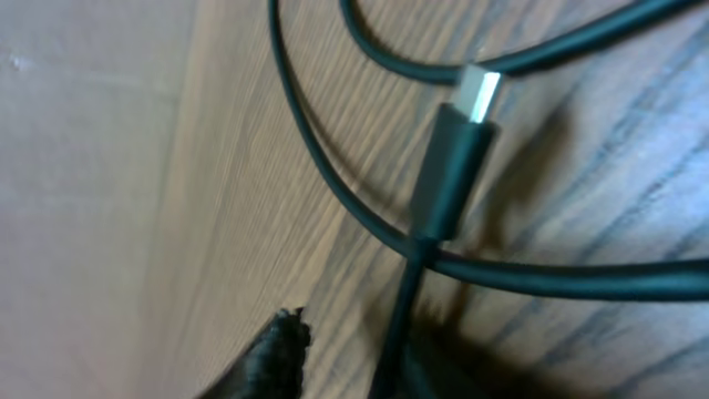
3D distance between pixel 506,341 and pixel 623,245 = 30 millimetres
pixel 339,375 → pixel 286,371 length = 56 millimetres
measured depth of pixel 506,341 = 75 millimetres
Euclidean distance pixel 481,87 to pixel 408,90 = 38 millimetres
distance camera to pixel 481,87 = 61 millimetres
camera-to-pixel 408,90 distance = 97 millimetres
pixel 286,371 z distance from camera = 73 millimetres
